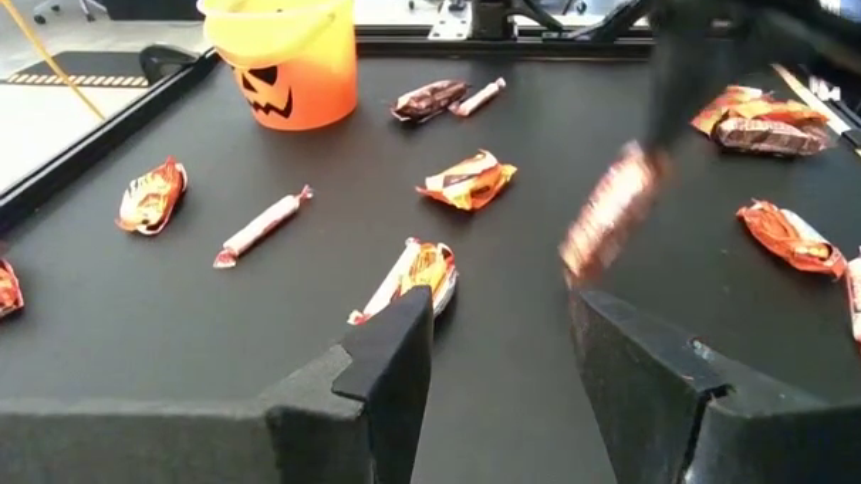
> How far forward along the approach axis does the orange packet at pixel column 152, row 193 sit relative to the gripper's fingertips (millimetres)? Format: JSON
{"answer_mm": 250}
> Along the approach axis only, how far from the fingertips to the orange-red packet at pixel column 469, row 185 (millimetres)? Format: JSON
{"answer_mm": 248}
> Do you need to move left to be aligned with the orange packet at pixel column 152, row 193? Format: JSON
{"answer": true}
> Does the direction the gripper faces take it within 10 millimetres of the orange-red packet at pixel column 469, row 185? Format: JSON
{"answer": false}
